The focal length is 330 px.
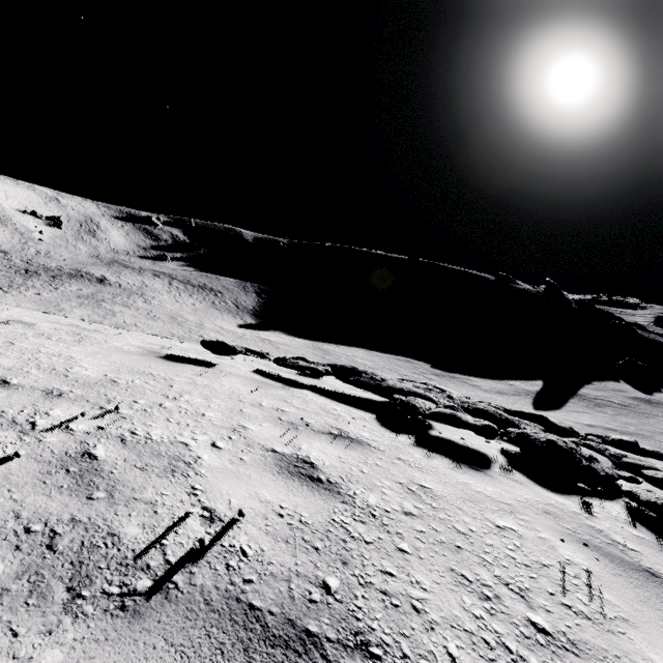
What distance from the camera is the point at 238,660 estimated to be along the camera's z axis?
1033 millimetres

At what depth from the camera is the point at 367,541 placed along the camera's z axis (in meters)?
1.71

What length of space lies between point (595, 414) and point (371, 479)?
50.3 metres

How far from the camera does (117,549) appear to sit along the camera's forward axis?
4.24ft

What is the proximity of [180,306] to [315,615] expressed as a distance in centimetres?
6538

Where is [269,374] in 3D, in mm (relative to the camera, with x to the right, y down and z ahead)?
(-1170, 816, 6293)

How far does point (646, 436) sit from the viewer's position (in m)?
34.1

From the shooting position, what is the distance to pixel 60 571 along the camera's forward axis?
115cm

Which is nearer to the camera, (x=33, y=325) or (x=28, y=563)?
(x=28, y=563)

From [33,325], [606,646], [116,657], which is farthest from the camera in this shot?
[33,325]

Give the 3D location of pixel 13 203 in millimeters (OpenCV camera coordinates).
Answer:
(-76026, -30634, 79375)

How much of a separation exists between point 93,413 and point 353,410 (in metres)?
3.33

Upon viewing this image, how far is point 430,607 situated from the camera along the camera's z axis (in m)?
1.41

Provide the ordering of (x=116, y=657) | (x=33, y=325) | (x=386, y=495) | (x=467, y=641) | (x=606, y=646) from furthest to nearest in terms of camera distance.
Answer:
(x=33, y=325)
(x=386, y=495)
(x=606, y=646)
(x=467, y=641)
(x=116, y=657)

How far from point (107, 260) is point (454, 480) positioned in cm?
9607

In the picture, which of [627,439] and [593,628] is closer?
[593,628]

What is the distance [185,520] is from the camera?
4.99 ft

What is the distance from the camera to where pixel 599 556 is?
2.25m

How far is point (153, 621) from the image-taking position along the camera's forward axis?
3.54 ft

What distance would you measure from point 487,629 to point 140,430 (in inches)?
84.0

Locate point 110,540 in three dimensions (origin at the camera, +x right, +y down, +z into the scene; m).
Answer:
(-0.88, 0.83, 1.32)

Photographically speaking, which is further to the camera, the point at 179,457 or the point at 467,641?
the point at 179,457

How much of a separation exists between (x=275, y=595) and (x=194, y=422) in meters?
1.59
